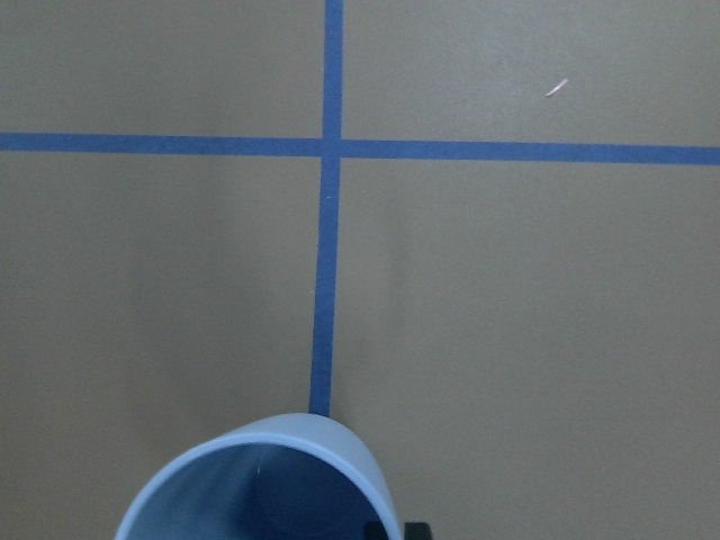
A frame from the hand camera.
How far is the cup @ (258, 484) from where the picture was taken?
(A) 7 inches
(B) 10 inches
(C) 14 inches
B
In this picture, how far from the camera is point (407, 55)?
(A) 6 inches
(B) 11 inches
B
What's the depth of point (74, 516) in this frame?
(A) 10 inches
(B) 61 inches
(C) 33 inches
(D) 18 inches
A
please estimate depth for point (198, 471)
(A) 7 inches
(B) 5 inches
A
